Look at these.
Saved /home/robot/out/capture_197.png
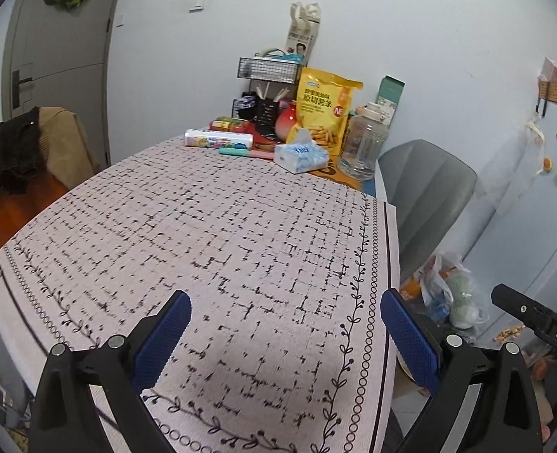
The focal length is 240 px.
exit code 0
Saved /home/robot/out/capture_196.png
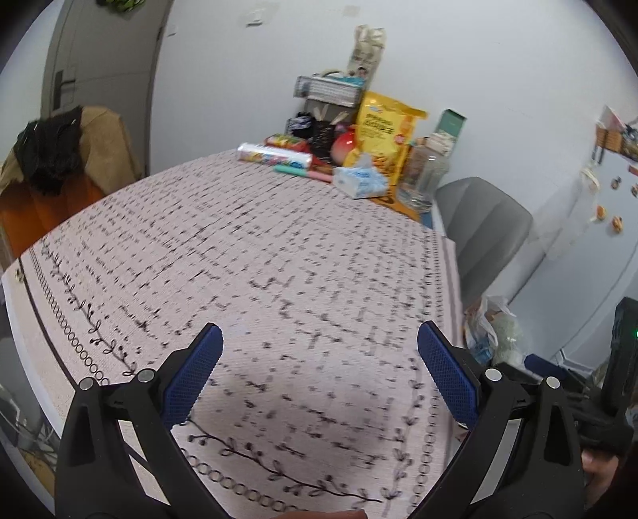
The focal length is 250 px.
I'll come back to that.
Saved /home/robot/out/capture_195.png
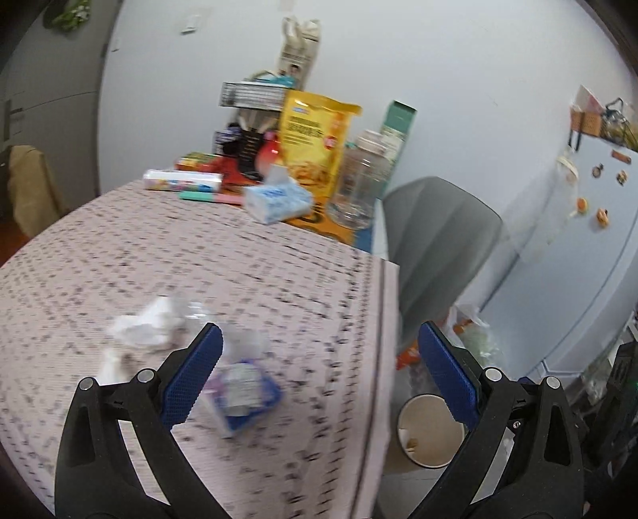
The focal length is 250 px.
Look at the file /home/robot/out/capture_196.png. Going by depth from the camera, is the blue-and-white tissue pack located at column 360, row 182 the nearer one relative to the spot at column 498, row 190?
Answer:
yep
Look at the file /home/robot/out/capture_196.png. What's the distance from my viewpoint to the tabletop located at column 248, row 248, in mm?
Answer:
347
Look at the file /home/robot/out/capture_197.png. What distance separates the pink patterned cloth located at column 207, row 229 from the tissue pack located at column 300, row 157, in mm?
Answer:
320
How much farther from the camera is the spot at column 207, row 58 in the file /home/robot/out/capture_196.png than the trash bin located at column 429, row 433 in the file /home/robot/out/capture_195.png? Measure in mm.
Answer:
360
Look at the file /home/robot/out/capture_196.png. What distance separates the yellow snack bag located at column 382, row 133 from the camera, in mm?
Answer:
681
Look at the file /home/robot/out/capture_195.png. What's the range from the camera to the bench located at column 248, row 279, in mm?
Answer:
351
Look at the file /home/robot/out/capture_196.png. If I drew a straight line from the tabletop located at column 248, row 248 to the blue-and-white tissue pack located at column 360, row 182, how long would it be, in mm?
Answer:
339
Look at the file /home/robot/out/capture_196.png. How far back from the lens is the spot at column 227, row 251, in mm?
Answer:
331
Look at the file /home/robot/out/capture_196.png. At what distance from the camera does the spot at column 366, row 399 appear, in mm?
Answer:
213
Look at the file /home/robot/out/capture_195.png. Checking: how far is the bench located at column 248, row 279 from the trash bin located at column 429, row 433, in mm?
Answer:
775
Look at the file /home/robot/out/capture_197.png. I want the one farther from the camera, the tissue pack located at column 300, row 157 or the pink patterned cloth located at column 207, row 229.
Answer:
tissue pack
